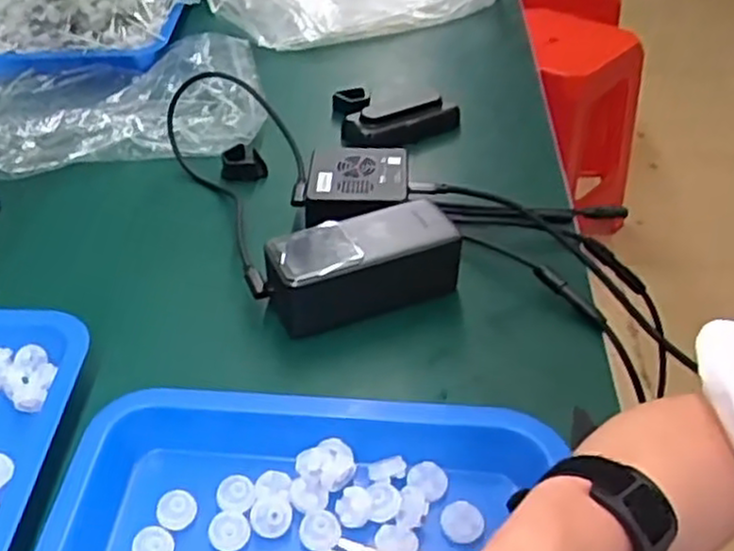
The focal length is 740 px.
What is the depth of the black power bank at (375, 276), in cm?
51.5
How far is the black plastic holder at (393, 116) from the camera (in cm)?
71.8
